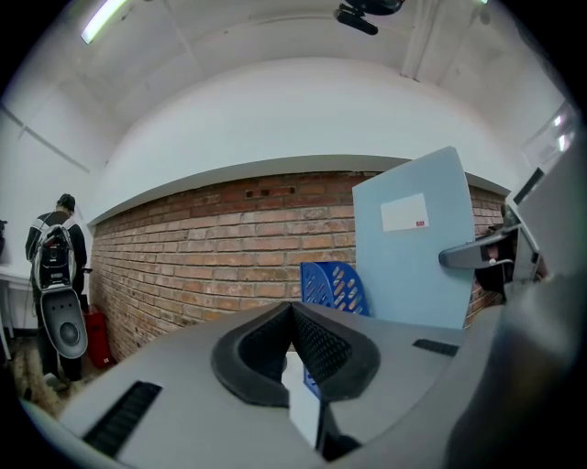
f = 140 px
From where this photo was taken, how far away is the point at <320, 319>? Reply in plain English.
In this image, the depth of the point at <320, 319> is roughly 7.7 cm.
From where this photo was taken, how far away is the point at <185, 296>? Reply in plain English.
In this image, the depth of the point at <185, 296> is roughly 50.6 cm.
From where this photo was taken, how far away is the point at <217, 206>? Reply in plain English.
In this image, the depth of the point at <217, 206> is roughly 59.4 cm.
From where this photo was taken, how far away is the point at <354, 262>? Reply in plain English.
In this image, the depth of the point at <354, 262> is roughly 48.3 cm.
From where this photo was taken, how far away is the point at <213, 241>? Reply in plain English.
In this image, the depth of the point at <213, 241> is roughly 55.5 cm.
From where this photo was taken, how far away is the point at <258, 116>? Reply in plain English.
In this image, the depth of the point at <258, 116> is roughly 53.7 cm.
